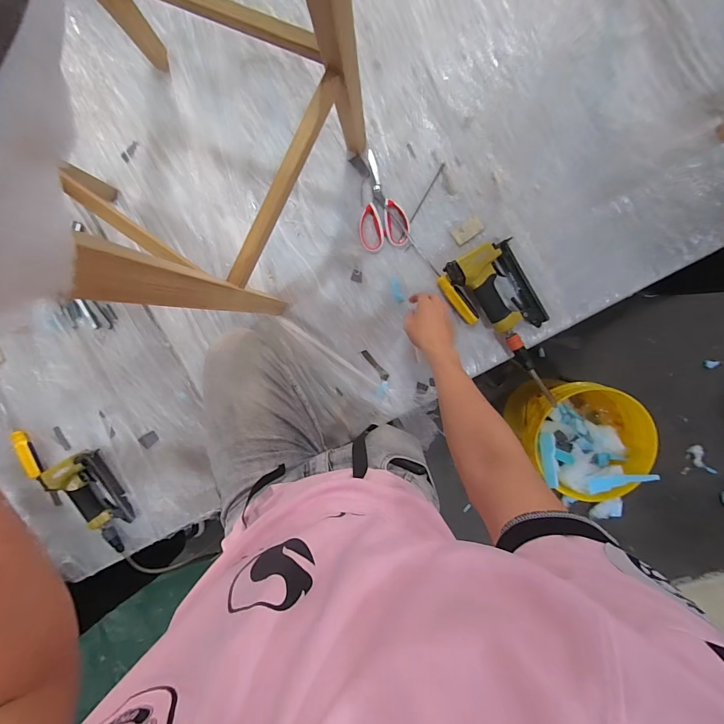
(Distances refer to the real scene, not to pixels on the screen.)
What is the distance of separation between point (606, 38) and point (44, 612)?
1.124m

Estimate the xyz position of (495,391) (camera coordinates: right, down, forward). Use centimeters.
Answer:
(50.2, 11.0, 135.7)

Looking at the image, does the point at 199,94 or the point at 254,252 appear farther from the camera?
the point at 199,94

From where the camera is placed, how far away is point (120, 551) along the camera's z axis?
2.729 feet

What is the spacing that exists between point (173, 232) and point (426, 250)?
52.4 cm

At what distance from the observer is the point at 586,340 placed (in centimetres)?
124.5

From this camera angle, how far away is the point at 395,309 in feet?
2.445

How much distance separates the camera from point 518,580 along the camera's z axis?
20.1 centimetres

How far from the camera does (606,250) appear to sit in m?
0.716

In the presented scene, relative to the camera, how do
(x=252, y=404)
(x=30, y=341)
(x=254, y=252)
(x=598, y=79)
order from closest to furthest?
(x=254, y=252) < (x=252, y=404) < (x=598, y=79) < (x=30, y=341)

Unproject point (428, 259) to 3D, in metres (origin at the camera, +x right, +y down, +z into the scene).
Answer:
(0.135, -0.207, 0.732)

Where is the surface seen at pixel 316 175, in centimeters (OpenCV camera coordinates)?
(-9.1, -37.0, 71.7)

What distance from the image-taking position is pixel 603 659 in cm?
16.1

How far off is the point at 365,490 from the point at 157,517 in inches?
24.44

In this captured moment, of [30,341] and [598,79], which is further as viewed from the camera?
[30,341]

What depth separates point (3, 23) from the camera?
0.144m

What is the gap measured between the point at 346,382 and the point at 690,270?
1049 mm

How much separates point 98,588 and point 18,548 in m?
1.024

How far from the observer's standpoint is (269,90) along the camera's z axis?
0.719 meters

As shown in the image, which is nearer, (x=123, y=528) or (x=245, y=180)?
(x=245, y=180)

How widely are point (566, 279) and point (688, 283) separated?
0.615 meters

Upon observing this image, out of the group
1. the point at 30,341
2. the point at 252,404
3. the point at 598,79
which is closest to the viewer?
the point at 252,404

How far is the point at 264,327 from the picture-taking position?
0.758 m
